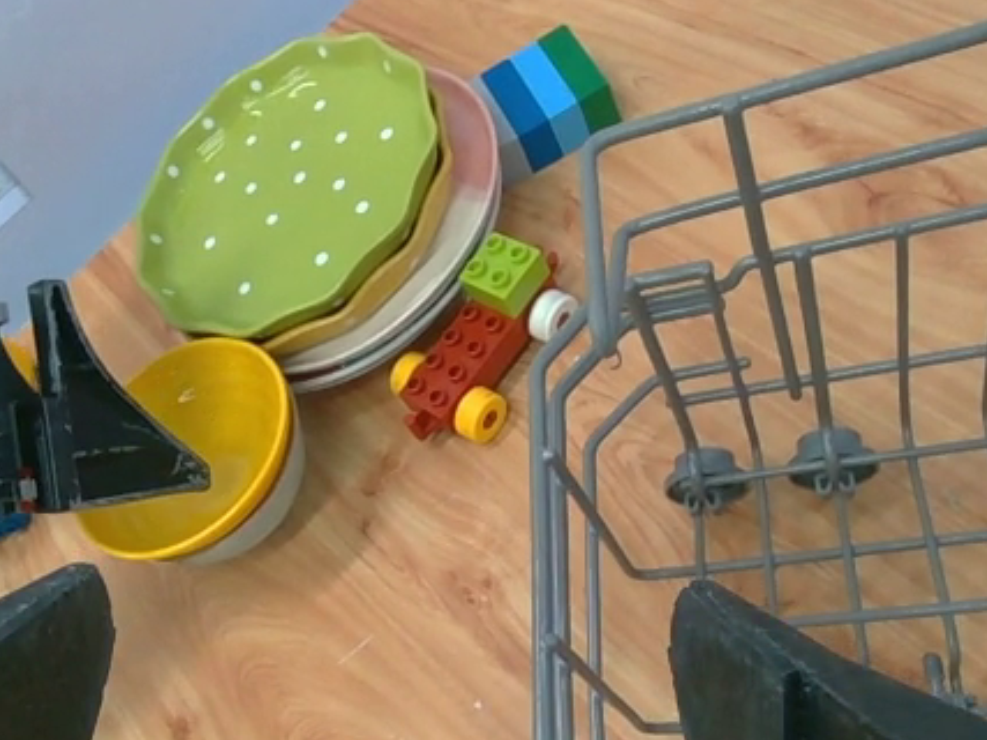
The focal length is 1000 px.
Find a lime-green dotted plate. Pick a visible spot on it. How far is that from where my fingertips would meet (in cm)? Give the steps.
Where the fingertips would meet: pixel (386, 590), depth: about 14.9 cm
Lime-green dotted plate: pixel (290, 181), depth: about 55.7 cm
Forward = object depth - fingertip depth = 55.7 - 14.9 = 40.8 cm
Right of the fingertips: about -7.1 cm
Down from the fingertips: about -18.0 cm
Total distance = sqrt(forward^2 + right^2 + down^2) = sqrt(40.8^2 + (-7.1)^2 + (-18.0)^2) = 45.2 cm
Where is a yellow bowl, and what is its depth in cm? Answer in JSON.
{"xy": [209, 389], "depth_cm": 51.4}
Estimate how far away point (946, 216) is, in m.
0.293
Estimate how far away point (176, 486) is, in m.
0.471
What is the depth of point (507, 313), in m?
0.504
